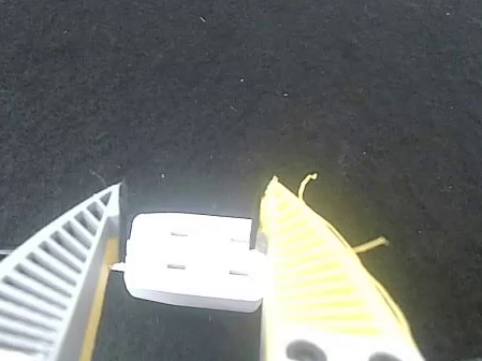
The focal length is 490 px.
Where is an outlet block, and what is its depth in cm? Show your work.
Location: (192, 260)
Endpoints: (190, 306), (198, 214)
Span in the image = √((198 − 190)² + (306 − 214)²) = 92 px
Physical span ≈ 3.2 cm
Depth = focal length × physical span ÷ span in the image = 490 × 3.2 ÷ 92 = 17.0 cm
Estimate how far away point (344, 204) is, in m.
0.213
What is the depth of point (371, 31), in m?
0.276
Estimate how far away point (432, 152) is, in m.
0.232
